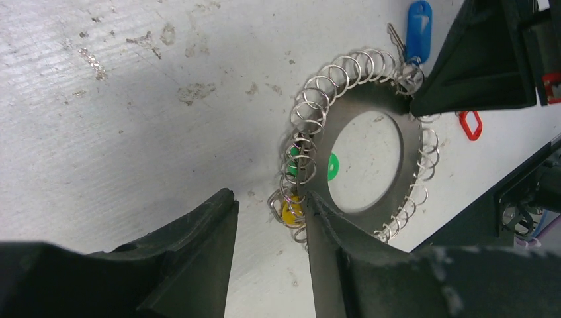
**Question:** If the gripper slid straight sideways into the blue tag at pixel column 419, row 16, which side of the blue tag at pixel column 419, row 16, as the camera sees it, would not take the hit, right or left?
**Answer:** right

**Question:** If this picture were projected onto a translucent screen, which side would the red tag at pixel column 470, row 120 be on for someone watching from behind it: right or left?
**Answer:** left

